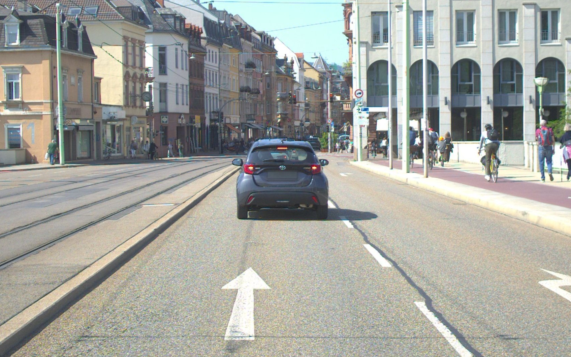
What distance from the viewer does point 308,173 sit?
21385 mm

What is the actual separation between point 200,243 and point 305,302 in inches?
246

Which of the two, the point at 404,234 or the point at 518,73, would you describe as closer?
the point at 404,234

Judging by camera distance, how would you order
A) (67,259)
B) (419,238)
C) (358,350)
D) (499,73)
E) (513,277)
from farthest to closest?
1. (499,73)
2. (419,238)
3. (67,259)
4. (513,277)
5. (358,350)

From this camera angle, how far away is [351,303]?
10.7 metres

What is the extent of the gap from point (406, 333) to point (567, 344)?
49.1 inches

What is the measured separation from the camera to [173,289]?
11758mm

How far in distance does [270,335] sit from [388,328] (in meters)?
1.03

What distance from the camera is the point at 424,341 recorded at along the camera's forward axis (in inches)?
344

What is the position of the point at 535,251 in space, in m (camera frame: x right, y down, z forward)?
(3.44, 1.01, 15.92)

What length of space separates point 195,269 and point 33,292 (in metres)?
3.04

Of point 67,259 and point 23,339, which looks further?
point 67,259

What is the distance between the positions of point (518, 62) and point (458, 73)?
4171 millimetres

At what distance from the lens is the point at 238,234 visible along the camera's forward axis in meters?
18.3

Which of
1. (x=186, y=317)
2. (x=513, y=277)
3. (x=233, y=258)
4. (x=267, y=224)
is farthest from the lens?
(x=267, y=224)

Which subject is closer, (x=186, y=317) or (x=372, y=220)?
(x=186, y=317)

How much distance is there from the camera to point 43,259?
13839 mm

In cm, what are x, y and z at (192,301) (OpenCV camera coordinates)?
(-87, 114, 1084)

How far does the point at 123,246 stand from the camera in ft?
50.2

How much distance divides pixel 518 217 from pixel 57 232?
921 centimetres

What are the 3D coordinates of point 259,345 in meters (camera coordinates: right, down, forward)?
(-0.19, 1.22, 8.52)

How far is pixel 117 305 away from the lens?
10378 mm

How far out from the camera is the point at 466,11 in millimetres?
78447
